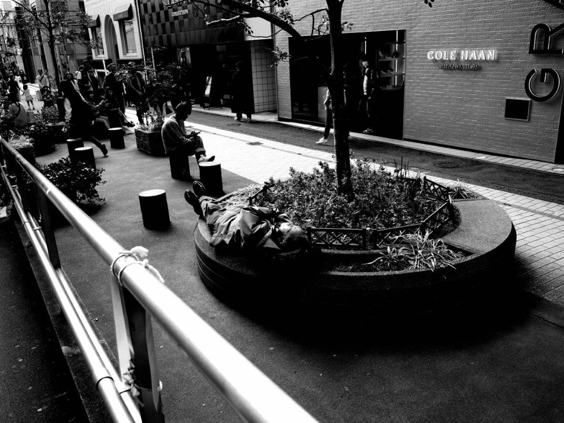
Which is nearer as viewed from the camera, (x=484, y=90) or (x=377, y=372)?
(x=377, y=372)

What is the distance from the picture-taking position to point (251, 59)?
1987cm

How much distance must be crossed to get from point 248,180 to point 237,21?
13.0 ft

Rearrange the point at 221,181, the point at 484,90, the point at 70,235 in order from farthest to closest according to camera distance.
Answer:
the point at 484,90, the point at 221,181, the point at 70,235

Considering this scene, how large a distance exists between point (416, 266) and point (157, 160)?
371 inches

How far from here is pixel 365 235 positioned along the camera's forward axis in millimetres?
4751

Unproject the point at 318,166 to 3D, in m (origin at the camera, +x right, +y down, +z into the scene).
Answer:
(0.84, -1.02, 11.06)

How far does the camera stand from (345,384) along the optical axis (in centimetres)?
375

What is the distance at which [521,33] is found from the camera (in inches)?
395

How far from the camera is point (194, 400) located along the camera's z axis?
360 centimetres

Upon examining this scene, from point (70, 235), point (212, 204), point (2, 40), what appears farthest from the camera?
point (2, 40)

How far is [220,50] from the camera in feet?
71.9

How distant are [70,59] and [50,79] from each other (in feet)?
57.4

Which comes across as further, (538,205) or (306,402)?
(538,205)

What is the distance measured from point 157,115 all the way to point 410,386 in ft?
39.5

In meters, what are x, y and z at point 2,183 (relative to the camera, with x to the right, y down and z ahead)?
(-4.24, -0.43, 7.46)

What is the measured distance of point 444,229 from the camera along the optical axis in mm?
5469

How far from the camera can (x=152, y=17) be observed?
25.4 metres

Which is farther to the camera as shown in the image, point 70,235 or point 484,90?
point 484,90

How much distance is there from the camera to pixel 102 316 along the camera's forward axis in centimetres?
482

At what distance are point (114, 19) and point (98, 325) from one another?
2973 cm

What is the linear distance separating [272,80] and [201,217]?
15.3 meters

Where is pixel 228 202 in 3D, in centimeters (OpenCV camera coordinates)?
(-74, -13, 678)
